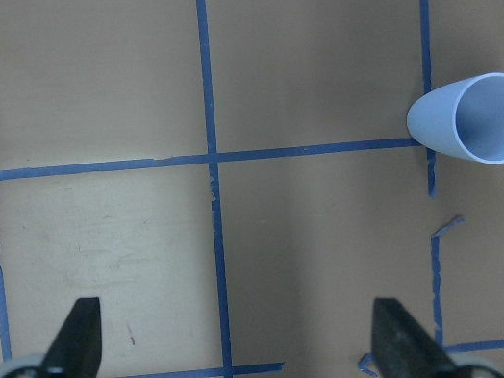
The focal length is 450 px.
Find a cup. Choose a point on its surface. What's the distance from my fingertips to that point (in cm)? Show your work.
Where the fingertips would meet: at (233, 308), depth ≈ 16.0 cm
Cup: at (451, 128), depth ≈ 39.1 cm
Forward = object depth − fingertip depth = 39.1 − 16.0 = 23.1 cm
Right of the fingertips ≈ 21.0 cm
Down from the fingertips ≈ -7.6 cm
Total distance = √(forward² + right² + down²) = √(23.1² + 21.0² + (-7.6)²) = 32.1 cm
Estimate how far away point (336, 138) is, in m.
0.491
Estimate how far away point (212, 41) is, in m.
0.482
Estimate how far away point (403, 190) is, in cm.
49.6
